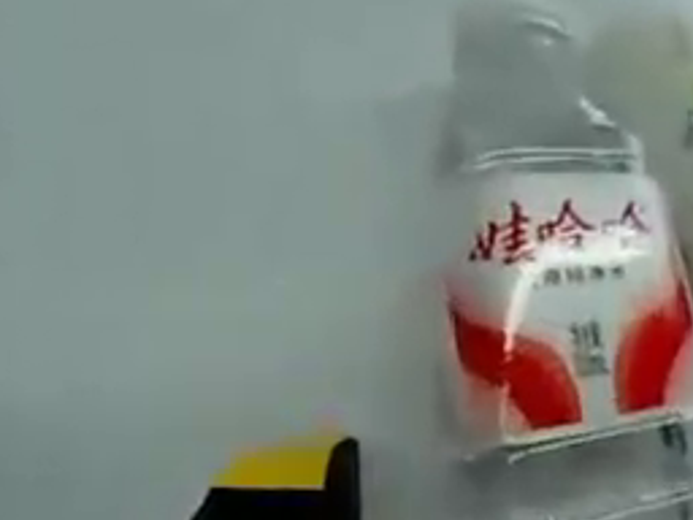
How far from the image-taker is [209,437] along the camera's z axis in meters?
0.14

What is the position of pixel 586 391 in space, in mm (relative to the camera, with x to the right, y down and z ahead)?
(39, 23, 90)

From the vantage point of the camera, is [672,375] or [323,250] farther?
[323,250]

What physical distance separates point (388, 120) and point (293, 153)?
3.1 centimetres

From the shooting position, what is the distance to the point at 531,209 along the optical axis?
0.10 m

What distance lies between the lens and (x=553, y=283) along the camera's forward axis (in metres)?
0.10

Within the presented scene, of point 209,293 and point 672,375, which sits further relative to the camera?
point 209,293

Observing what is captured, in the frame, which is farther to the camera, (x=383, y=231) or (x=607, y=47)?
(x=383, y=231)

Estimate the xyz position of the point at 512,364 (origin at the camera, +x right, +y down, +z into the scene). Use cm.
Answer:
(2.8, 1.8, 9.4)

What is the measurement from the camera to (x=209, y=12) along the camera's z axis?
0.19 metres

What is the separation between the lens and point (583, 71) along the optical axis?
0.13m

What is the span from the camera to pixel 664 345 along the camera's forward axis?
0.09 metres

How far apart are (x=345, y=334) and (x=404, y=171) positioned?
5.0 cm

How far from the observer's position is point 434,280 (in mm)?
155

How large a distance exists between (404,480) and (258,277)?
0.211 feet

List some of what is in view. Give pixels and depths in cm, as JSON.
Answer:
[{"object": "bottle", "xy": [567, 345], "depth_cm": 9.3}]

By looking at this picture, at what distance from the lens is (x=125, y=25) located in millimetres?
188
